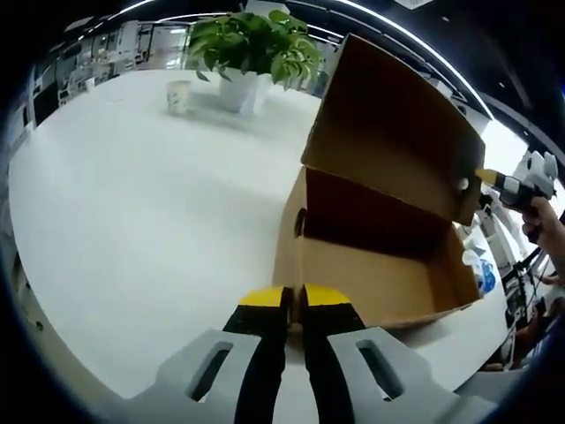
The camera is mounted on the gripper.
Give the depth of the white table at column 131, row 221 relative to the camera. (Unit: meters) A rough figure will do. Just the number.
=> 0.18
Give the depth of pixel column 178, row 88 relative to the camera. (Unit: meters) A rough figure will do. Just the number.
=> 0.34
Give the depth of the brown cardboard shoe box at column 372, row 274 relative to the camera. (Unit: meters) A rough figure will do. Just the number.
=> 0.22
